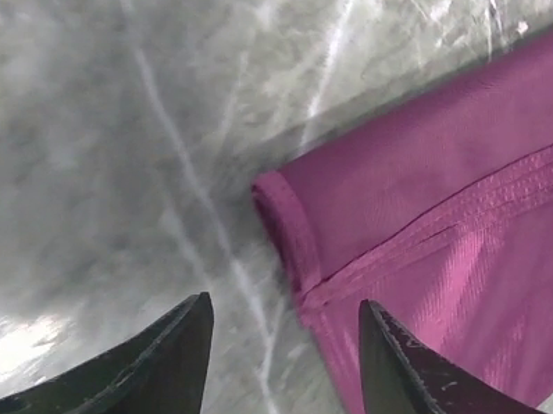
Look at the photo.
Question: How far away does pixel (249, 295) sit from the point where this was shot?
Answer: Approximately 196 mm

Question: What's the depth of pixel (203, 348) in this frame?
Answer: Approximately 133 mm

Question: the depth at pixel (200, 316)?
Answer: Approximately 130 mm

